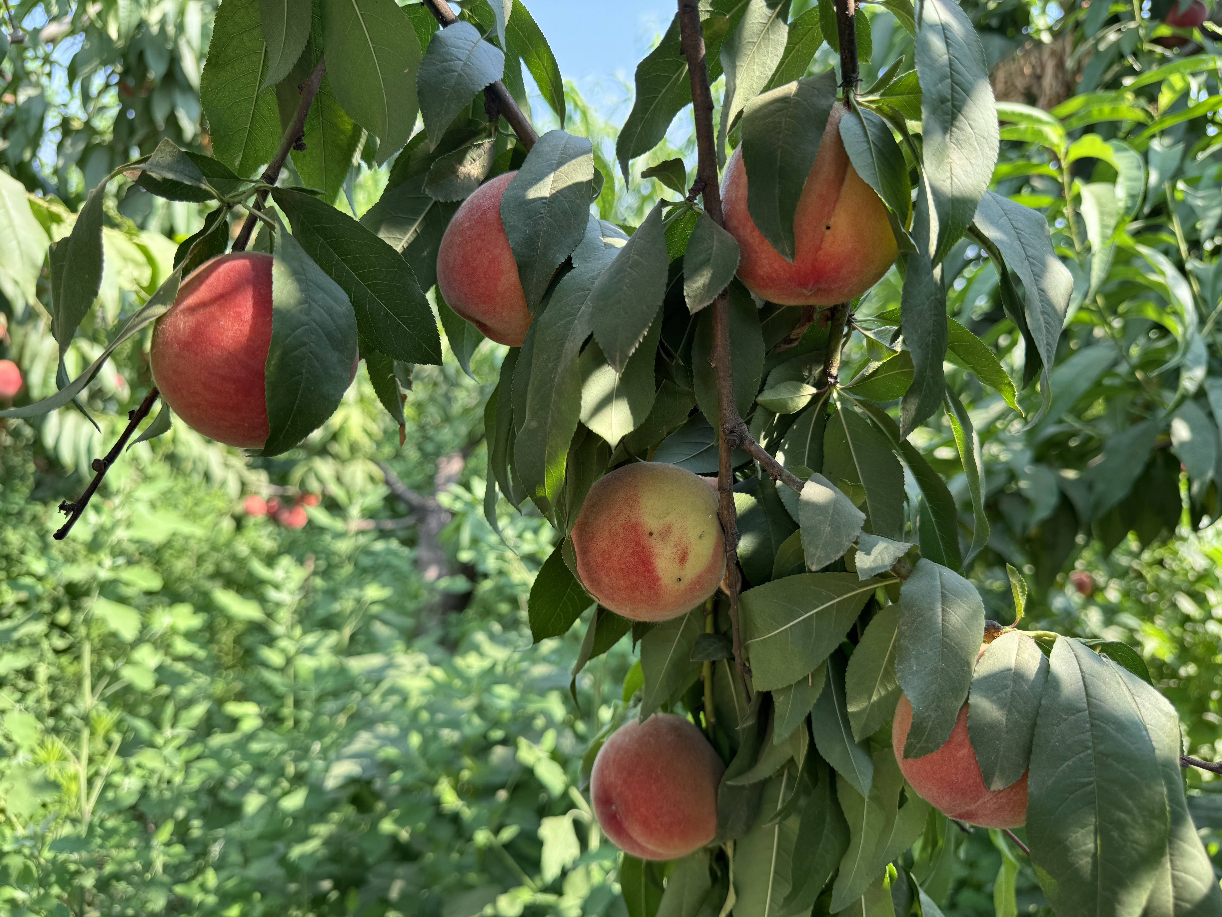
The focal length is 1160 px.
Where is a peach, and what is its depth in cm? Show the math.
Position in the image: (819, 232)
Edge pixels: (738, 276), (878, 196)
Size in pixels = √((878 − 738)² + (276 − 196)²) = 161 px
Actual size ≈ 6.5 cm
Depth = focal length × actual size / size in pixels = 1160 × 6.5 / 161 = 46.8 cm
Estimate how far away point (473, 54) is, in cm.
49.3
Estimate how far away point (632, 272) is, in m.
0.450
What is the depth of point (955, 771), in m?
0.460
